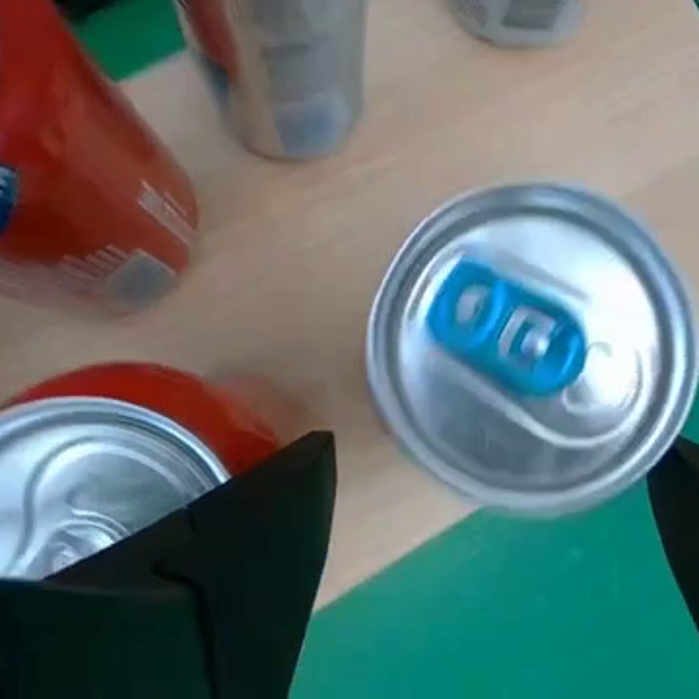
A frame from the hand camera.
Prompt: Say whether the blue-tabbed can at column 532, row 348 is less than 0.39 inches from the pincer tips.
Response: no

